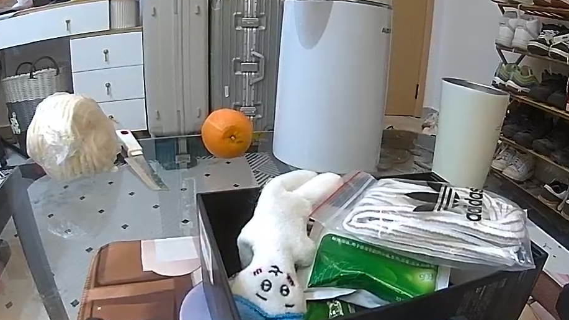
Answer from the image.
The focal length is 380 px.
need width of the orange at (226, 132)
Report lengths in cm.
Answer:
6.5cm
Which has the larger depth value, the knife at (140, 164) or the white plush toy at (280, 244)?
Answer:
the knife
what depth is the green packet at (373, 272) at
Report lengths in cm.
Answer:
19.5cm
